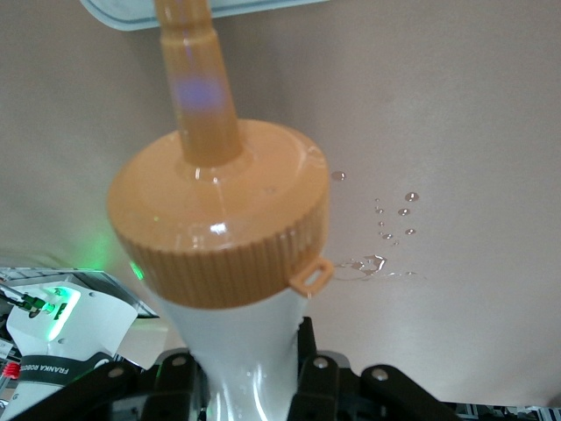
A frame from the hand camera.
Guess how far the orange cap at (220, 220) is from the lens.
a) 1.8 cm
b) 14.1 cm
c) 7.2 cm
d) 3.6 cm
c)
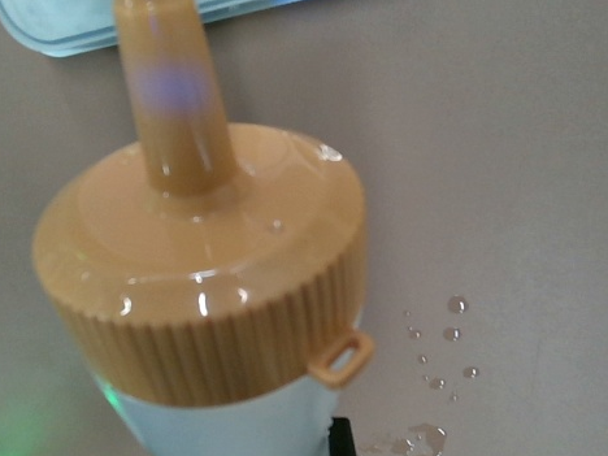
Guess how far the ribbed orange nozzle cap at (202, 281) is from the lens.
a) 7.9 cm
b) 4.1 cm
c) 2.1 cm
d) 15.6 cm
a)
